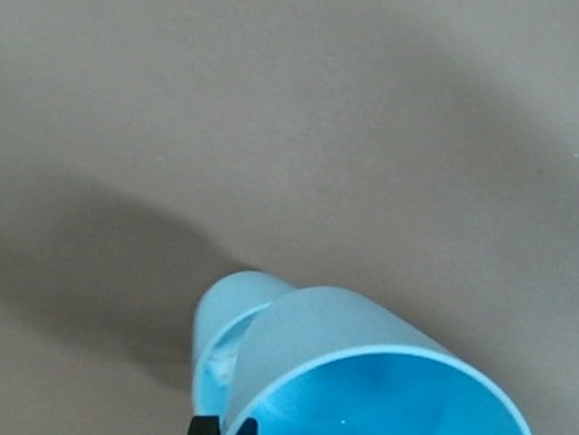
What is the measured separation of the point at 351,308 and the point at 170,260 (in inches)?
5.83

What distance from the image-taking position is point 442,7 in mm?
321

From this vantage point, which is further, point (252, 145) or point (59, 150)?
point (252, 145)

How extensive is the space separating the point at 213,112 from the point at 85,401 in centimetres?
16.3

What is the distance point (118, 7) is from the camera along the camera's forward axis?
0.922ft

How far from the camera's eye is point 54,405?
307 mm

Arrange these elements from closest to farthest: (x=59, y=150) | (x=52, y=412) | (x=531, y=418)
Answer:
(x=59, y=150), (x=52, y=412), (x=531, y=418)

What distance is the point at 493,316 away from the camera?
0.365 metres

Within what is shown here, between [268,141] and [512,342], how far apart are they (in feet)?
0.642

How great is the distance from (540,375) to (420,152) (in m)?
0.167

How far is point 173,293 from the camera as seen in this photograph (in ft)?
1.026

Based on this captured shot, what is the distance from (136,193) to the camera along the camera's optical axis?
0.298 meters

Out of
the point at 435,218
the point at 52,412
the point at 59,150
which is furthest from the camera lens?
the point at 435,218

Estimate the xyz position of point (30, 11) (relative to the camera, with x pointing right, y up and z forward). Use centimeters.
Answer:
(-11.7, 9.2, 27.2)

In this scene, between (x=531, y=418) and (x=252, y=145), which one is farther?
(x=531, y=418)

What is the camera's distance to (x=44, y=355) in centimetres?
30.1

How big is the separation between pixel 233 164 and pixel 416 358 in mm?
145

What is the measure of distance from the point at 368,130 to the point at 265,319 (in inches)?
6.32

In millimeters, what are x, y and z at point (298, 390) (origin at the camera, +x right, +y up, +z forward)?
(3, -66, 231)

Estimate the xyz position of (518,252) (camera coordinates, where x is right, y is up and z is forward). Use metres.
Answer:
(0.133, -0.021, 0.361)

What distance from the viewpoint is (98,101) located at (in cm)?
28.6

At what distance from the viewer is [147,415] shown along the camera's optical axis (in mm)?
321

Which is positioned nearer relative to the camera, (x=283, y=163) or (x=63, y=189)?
(x=63, y=189)
